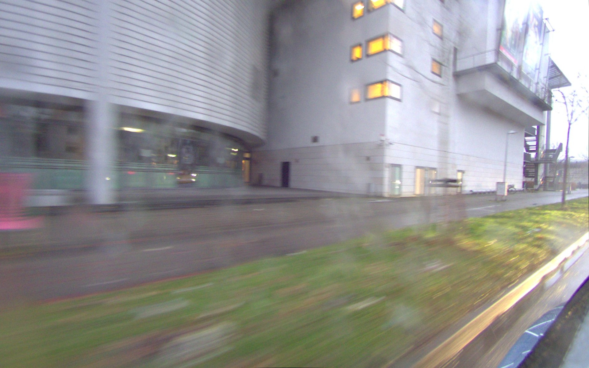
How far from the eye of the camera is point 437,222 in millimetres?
8432

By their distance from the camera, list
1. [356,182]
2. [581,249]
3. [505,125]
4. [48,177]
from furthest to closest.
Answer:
[505,125]
[356,182]
[48,177]
[581,249]

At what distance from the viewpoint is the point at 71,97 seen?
1062cm

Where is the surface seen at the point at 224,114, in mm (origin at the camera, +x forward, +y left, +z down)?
(15672, 3423, -3256)

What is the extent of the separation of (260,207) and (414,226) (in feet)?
18.1

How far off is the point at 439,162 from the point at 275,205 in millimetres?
17626

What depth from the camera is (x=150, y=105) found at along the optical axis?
40.6 feet

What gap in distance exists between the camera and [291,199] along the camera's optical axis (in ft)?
46.9

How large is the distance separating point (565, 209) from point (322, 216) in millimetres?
11735

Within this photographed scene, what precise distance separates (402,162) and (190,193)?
14.1 m

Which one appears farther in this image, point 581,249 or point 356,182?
point 356,182

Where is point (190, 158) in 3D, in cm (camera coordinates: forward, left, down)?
(2696, 883, -187)

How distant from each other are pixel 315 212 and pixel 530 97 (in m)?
34.7

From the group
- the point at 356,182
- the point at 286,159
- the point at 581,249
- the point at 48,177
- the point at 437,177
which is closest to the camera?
the point at 581,249

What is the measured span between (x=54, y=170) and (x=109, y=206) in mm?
4079

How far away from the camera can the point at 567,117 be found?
13.7m

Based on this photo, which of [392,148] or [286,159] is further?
[286,159]

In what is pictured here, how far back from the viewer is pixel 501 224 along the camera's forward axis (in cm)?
832

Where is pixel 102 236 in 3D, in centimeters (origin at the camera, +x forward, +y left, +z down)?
(594, 367, 106)

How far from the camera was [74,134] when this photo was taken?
39.5ft

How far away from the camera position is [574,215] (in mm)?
11273

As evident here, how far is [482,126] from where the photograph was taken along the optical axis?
99.0 ft
